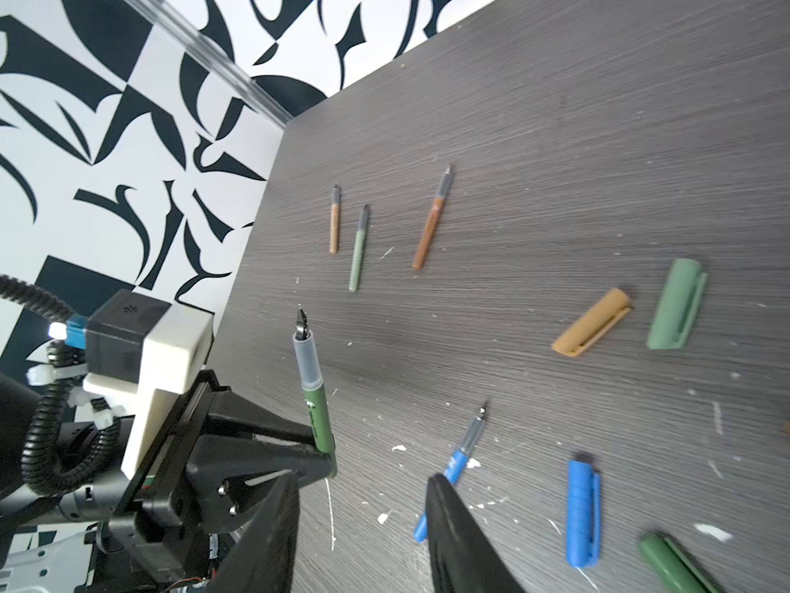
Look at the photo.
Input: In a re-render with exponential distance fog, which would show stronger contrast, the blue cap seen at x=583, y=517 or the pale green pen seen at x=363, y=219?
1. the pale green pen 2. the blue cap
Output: 2
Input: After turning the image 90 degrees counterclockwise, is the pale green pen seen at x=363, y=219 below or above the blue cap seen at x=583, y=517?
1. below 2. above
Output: 1
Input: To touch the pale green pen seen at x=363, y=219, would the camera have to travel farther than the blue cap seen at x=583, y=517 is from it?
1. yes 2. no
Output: 1
